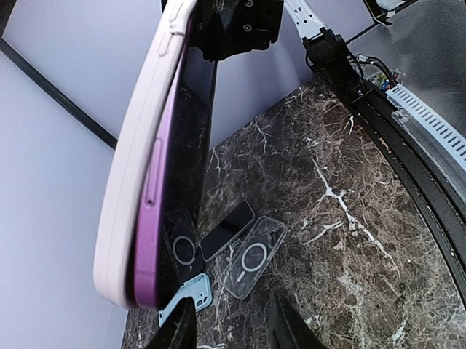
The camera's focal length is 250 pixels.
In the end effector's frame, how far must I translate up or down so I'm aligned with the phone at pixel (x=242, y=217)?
down: 7.7 inches
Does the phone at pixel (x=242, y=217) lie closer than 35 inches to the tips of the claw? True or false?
true
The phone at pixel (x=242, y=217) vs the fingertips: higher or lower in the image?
higher
